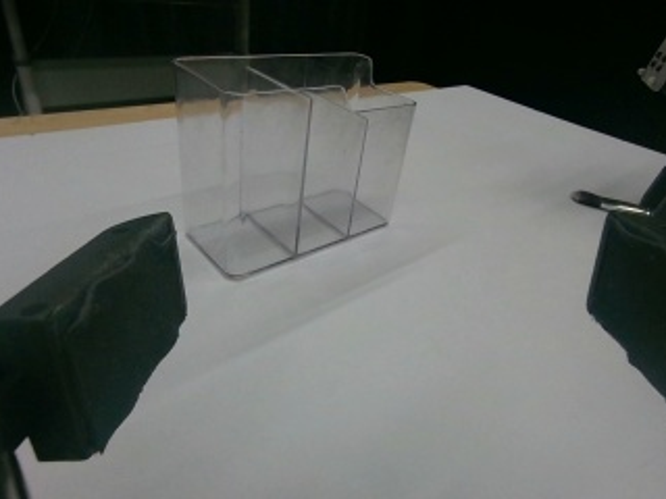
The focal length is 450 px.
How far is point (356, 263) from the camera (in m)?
0.28
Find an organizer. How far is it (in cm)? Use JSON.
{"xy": [292, 129], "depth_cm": 22.1}
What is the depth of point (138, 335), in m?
0.08
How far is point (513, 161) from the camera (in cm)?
47.4
